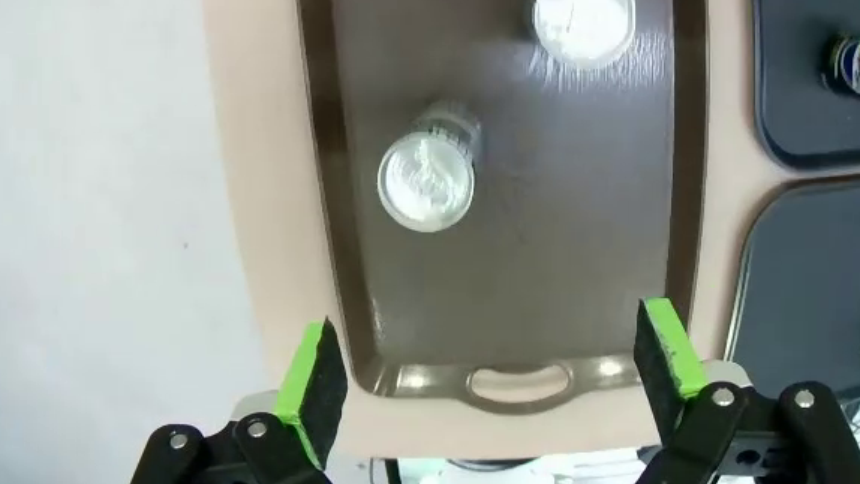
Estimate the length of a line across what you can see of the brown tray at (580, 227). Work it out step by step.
True size ≈ 28.7 cm
Edge pixels: (318, 157), (705, 130)
Size in the image = √((705 - 318)² + (157 - 130)²) = 388 px
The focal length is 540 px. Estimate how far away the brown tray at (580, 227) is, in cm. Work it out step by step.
Distance = focal length · true size / size in the image = 540 · 28.7 / 388 = 39.9 cm
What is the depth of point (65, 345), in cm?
50.3
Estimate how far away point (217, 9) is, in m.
0.375
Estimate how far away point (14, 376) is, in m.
0.541
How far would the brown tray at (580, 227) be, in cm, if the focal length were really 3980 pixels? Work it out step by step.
Distance = focal length · true size / size in the image = 3980 · 28.7 / 388 = 294.4 cm
